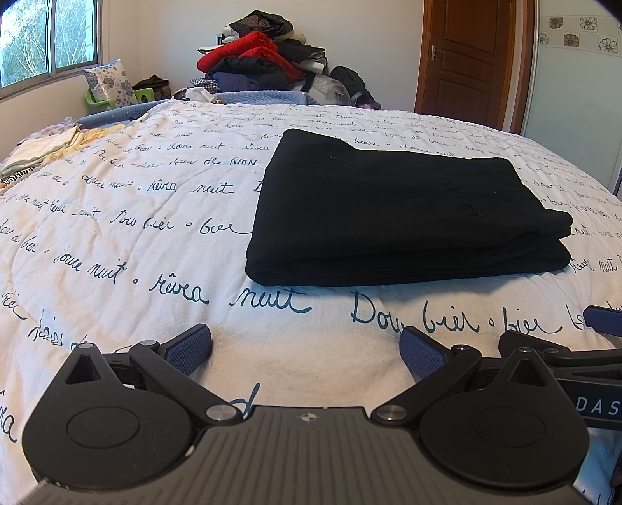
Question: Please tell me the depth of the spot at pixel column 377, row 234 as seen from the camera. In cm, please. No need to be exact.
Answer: Roughly 15 centimetres.

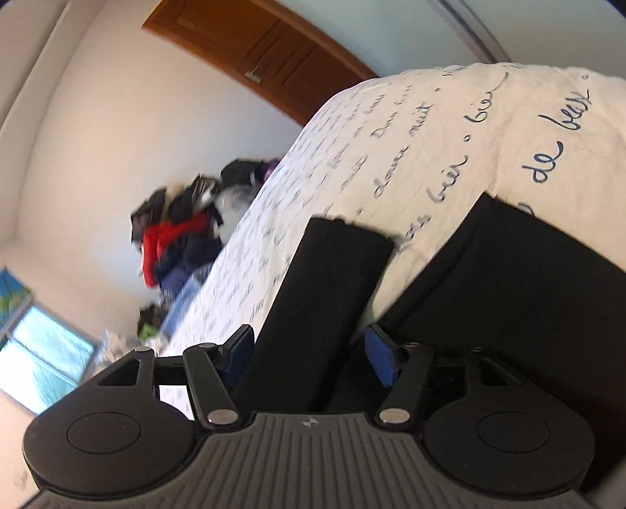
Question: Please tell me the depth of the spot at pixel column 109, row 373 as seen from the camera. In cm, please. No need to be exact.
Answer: Roughly 7 centimetres.

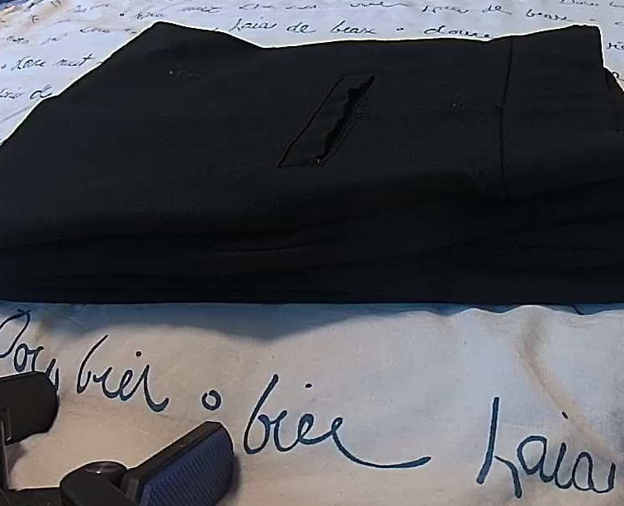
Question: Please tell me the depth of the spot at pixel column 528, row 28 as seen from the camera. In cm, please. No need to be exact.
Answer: Roughly 40 centimetres.

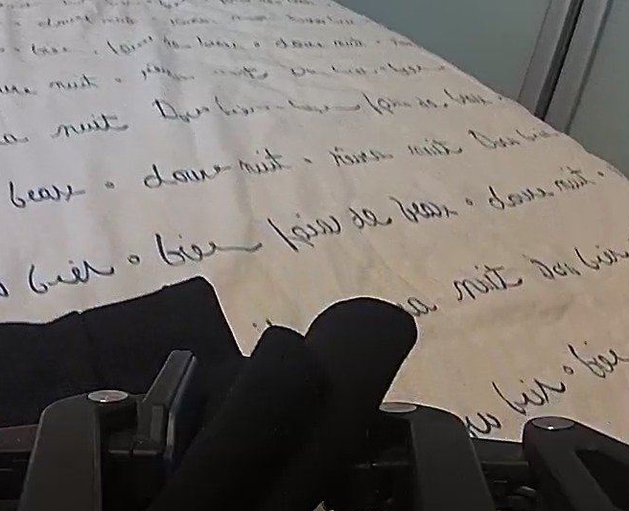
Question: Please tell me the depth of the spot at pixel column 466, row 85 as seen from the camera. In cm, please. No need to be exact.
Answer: Roughly 56 centimetres.

